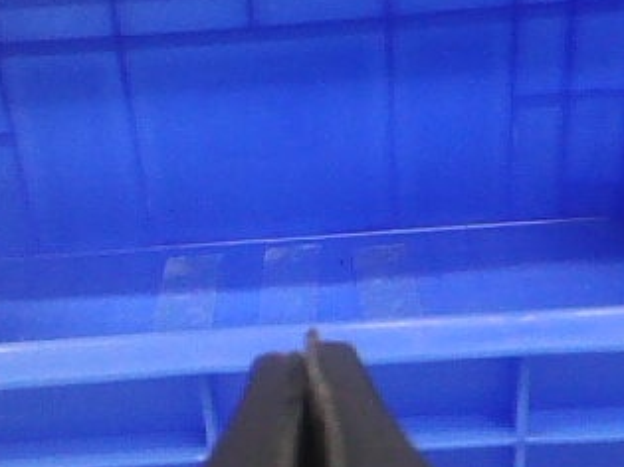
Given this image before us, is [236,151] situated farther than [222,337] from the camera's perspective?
Yes

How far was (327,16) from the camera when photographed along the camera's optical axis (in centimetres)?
49.0

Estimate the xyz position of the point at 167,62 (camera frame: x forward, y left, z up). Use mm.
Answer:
(499, 75, 89)

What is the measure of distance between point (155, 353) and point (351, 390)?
117 mm

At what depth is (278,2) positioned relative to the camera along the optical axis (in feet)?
1.593

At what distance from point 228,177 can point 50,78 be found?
0.108 meters

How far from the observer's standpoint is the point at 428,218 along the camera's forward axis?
55.2cm

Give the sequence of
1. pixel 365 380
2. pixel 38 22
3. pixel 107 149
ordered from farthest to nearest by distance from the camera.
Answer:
pixel 107 149 → pixel 38 22 → pixel 365 380

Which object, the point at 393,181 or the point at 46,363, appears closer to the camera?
the point at 46,363

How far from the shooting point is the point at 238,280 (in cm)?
52.4

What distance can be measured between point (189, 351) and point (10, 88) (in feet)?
1.104

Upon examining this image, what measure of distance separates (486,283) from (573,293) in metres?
0.043

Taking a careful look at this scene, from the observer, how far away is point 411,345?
0.210 m

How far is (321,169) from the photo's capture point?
0.533 metres

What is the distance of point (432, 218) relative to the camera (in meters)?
0.551

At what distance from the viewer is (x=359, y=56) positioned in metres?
0.502

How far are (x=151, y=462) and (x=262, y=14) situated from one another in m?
0.313

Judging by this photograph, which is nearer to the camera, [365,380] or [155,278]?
[365,380]

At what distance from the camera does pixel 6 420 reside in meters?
0.219

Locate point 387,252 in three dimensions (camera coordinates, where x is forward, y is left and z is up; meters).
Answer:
(0.541, -0.041, -0.010)

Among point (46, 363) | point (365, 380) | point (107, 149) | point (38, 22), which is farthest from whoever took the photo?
point (107, 149)

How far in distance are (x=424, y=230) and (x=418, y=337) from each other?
346 mm

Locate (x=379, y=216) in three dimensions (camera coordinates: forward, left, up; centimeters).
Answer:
(55.0, -3.8, 1.0)
